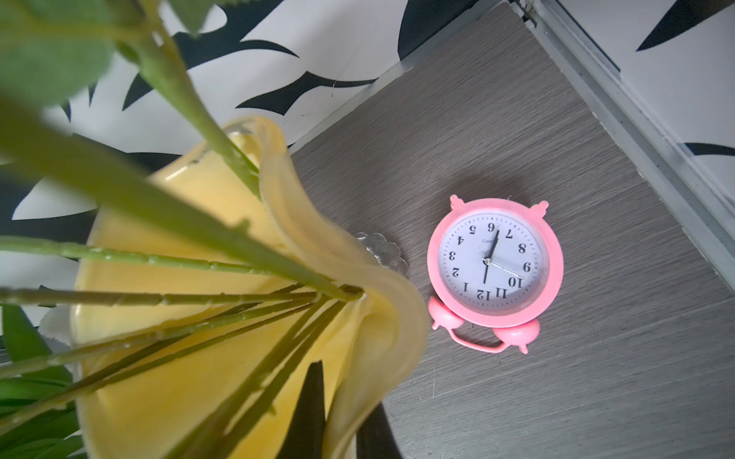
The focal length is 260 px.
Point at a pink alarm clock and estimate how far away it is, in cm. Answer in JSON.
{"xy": [496, 260], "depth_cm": 23.2}
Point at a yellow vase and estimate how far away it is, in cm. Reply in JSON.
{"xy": [358, 380], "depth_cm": 7.1}
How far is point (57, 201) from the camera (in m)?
0.320
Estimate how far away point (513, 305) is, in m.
0.221
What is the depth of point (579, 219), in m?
0.236
